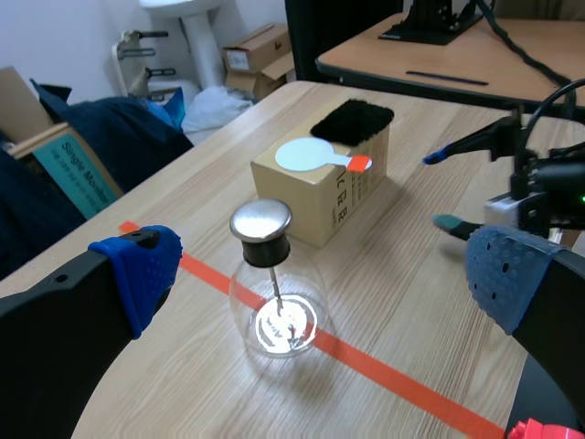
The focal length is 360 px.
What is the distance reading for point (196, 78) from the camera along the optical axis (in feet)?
8.42

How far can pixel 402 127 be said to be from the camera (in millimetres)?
626

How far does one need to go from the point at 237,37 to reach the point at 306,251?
2439 mm

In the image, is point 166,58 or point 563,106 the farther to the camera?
point 166,58

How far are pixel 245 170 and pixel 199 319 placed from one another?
279mm

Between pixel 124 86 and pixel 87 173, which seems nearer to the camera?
pixel 87 173

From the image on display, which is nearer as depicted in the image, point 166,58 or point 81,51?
point 81,51

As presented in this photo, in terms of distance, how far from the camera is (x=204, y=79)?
2452mm

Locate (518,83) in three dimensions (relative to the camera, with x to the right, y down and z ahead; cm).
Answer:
(42.6, -27.4, 68.0)

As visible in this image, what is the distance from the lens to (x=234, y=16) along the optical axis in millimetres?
2373

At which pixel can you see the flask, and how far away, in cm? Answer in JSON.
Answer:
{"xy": [274, 310], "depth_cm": 31.9}

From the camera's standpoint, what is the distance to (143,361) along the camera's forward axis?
14.59 inches

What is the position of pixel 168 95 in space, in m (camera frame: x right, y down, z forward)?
(-0.775, -0.804, 2.185)

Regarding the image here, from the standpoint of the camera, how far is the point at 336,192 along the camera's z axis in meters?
0.42

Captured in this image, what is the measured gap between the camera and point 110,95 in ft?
6.20

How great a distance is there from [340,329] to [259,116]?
0.50 m

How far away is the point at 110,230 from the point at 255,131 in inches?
12.37

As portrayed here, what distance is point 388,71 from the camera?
31.21 inches
